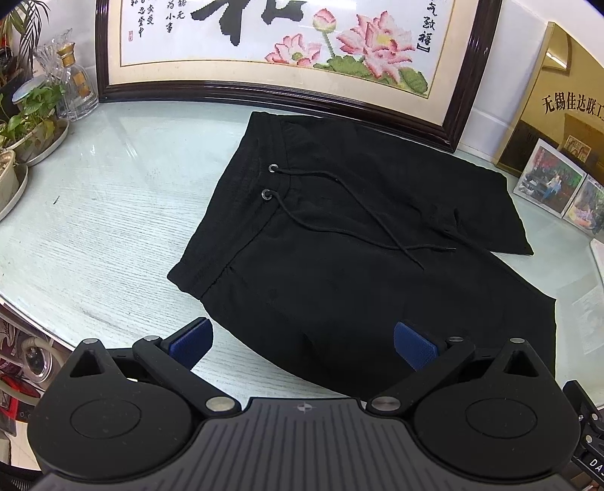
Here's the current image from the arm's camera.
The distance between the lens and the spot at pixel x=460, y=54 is 0.379 metres.
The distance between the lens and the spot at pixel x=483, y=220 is 0.414 metres.
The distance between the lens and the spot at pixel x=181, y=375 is 0.072 metres.
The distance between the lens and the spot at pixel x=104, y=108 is 0.526 metres.
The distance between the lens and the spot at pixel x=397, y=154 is 0.467 metres.
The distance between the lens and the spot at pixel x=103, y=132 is 0.468 metres.
